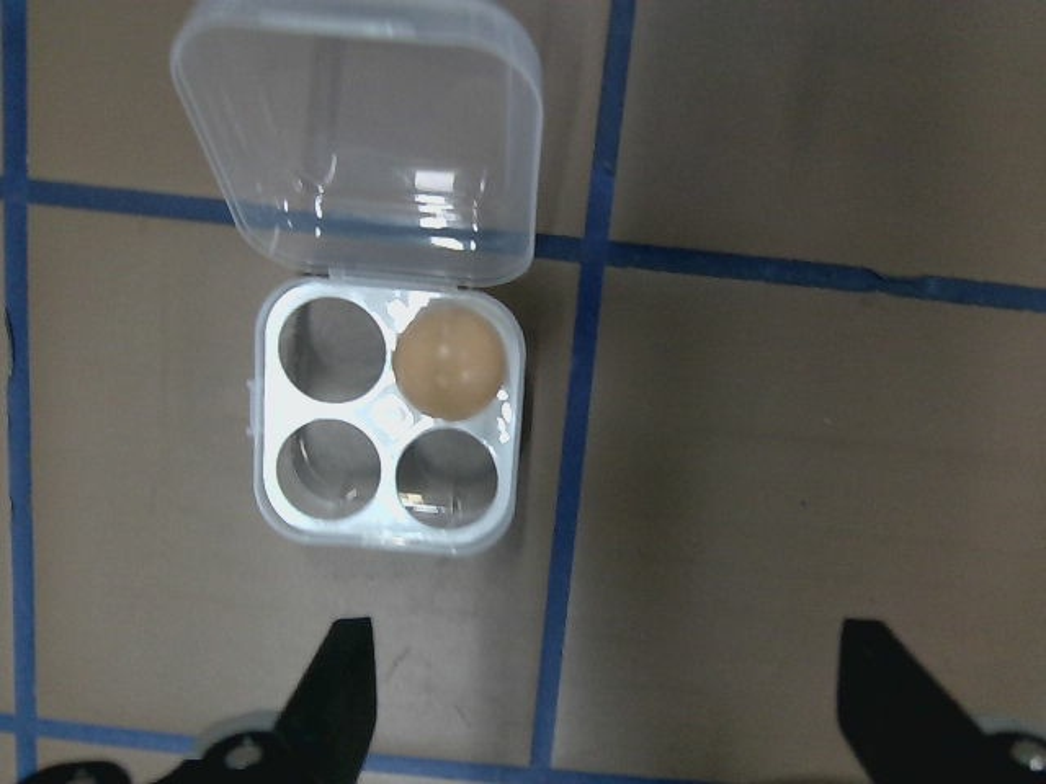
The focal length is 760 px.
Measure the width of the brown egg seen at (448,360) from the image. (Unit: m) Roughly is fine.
roughly 0.04m

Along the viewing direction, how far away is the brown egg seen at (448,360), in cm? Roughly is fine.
I'd estimate 26cm.

